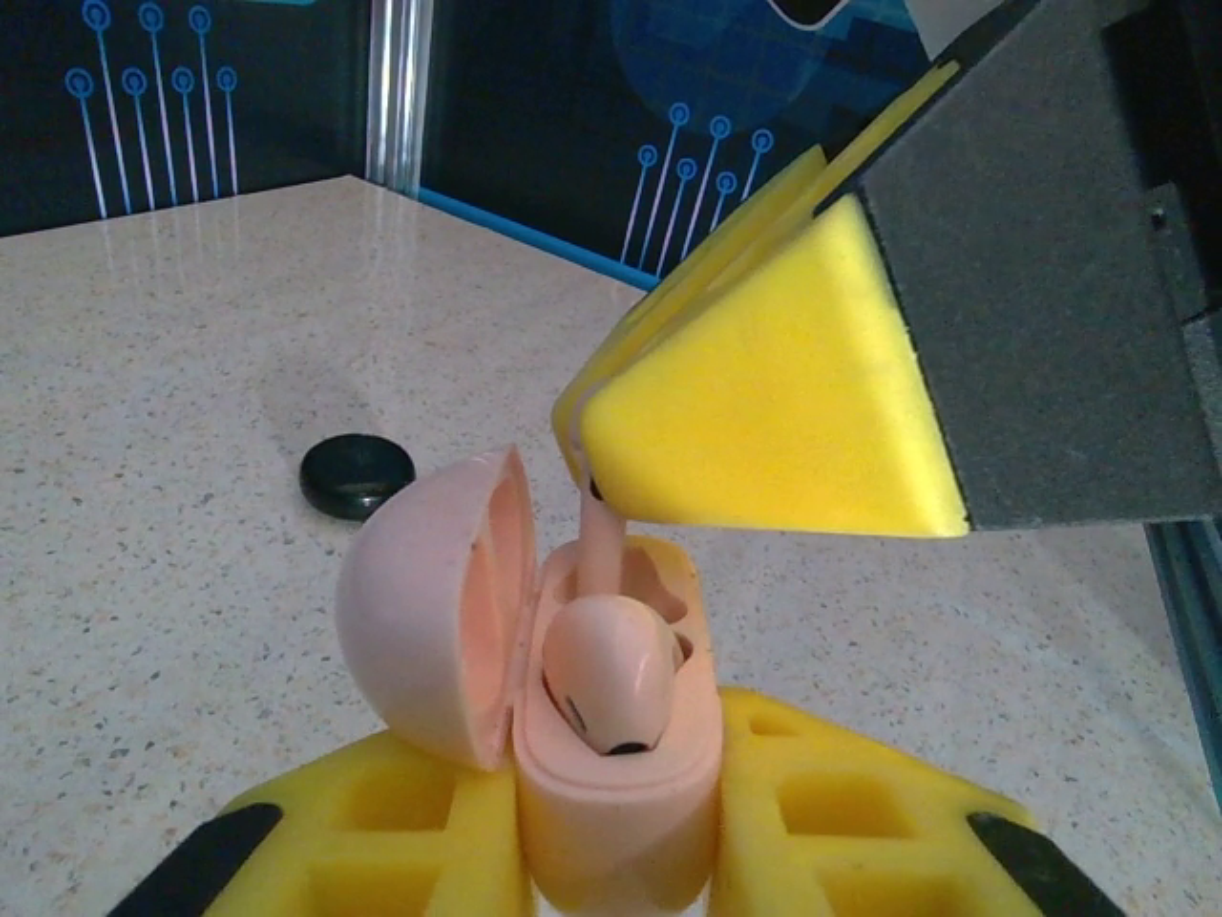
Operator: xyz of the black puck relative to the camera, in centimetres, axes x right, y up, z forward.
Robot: -11.1, -0.7, 32.0
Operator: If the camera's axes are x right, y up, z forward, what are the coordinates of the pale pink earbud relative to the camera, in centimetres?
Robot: 0.0, -1.8, 6.7
